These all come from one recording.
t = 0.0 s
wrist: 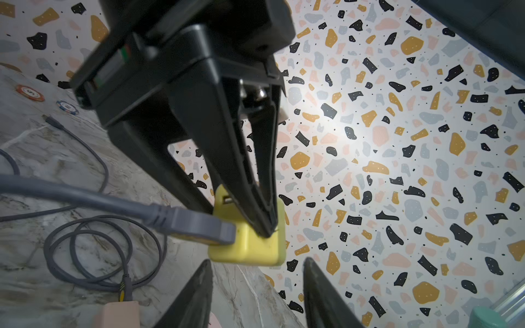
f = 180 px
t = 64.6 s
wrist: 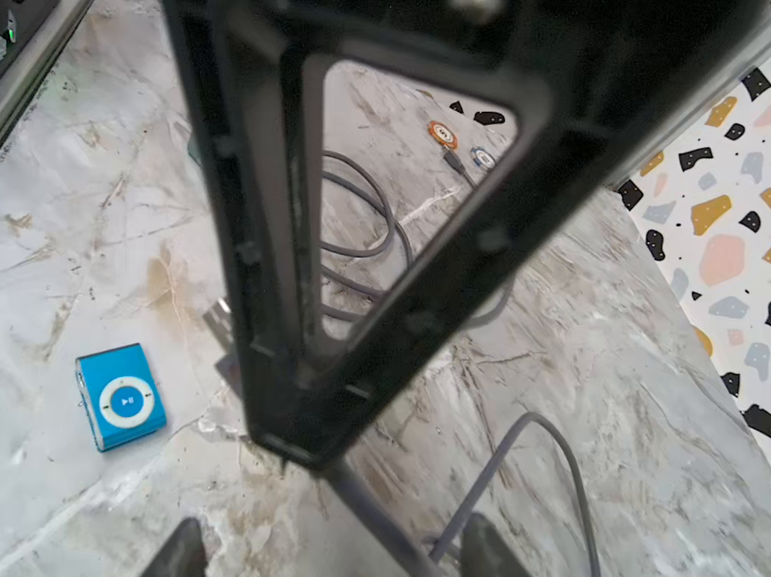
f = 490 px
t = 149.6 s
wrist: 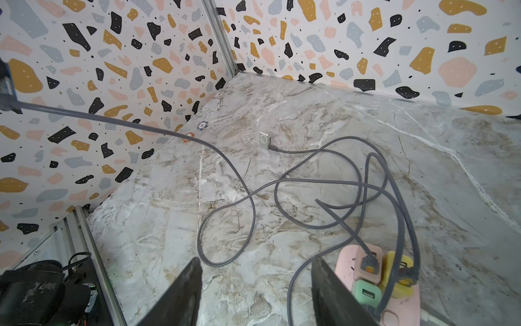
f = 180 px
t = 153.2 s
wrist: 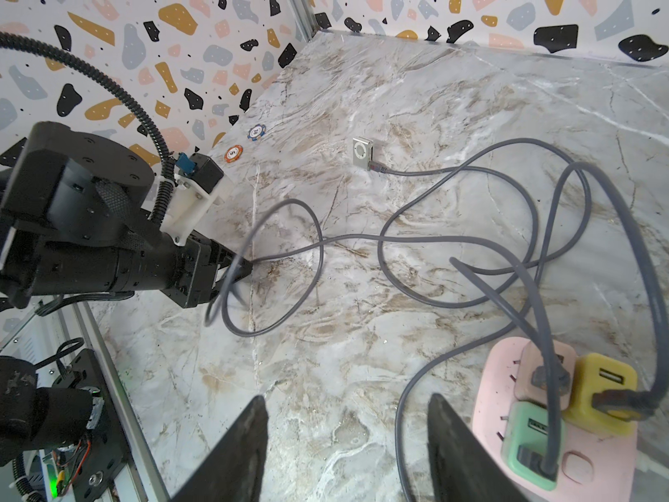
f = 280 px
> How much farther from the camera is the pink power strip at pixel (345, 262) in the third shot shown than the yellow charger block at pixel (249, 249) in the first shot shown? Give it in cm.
18.5 centimeters.
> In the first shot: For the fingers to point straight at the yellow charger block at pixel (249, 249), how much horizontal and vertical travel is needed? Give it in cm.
Left by 0.5 centimeters, up by 1.6 centimeters.
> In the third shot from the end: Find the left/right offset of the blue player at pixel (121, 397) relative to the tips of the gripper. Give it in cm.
Left by 9.6 centimeters.
